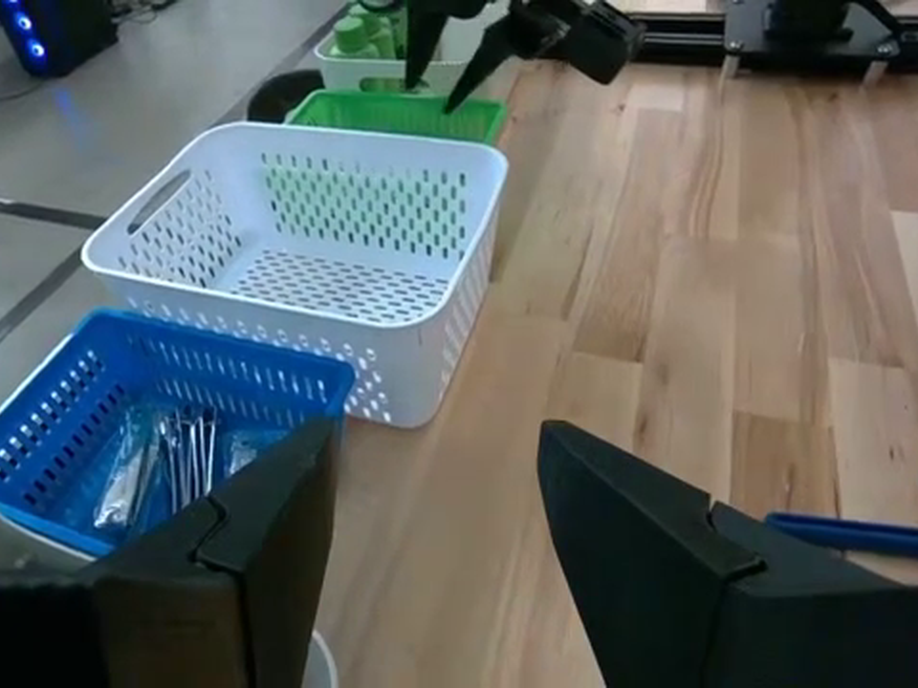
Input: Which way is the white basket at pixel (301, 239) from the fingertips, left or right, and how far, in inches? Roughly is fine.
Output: left 3 inches
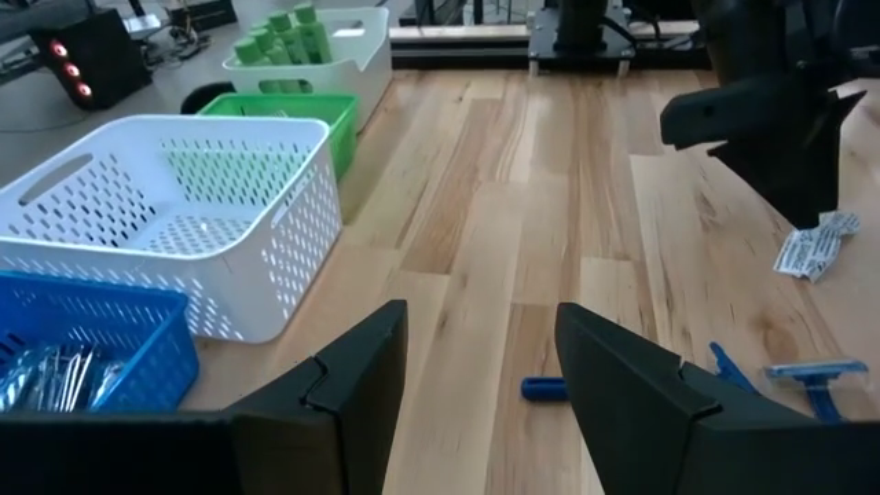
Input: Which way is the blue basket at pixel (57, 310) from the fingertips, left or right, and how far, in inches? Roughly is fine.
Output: left 10 inches
